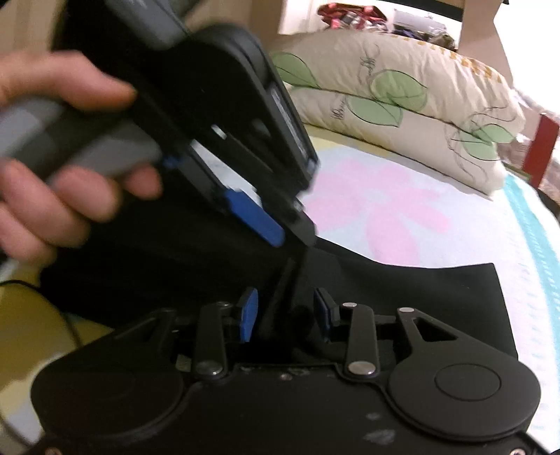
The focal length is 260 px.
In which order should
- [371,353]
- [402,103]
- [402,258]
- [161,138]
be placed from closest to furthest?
[371,353] → [161,138] → [402,258] → [402,103]

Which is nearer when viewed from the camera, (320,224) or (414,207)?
(320,224)

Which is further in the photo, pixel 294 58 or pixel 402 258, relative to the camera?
pixel 294 58

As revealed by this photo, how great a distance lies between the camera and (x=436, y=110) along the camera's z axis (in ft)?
1.535

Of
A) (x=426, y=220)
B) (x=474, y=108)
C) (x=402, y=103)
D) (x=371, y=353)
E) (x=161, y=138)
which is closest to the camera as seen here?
(x=371, y=353)

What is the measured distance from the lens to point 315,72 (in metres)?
0.556

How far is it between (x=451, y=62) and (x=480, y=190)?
0.304 m

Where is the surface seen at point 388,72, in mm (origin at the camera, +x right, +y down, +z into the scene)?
(223, -349, 468)

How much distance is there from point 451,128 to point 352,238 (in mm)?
421

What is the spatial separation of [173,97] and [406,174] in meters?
0.485

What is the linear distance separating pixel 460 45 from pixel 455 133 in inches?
21.60

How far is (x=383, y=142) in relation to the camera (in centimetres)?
55.3

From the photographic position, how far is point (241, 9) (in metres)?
0.850

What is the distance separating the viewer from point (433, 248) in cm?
29.2

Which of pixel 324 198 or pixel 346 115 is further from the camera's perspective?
pixel 346 115

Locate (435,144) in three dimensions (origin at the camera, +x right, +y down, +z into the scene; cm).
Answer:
(32.7, -19.5, 49.0)

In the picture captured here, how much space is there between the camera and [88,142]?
0.221ft

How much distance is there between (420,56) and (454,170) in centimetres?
27.2

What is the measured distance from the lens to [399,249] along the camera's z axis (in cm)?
28.4

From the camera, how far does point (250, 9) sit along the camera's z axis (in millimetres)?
887

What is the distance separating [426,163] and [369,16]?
4.287 ft

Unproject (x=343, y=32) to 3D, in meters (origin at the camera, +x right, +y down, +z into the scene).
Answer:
(0.143, -0.502, 0.510)

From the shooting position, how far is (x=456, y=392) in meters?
0.042
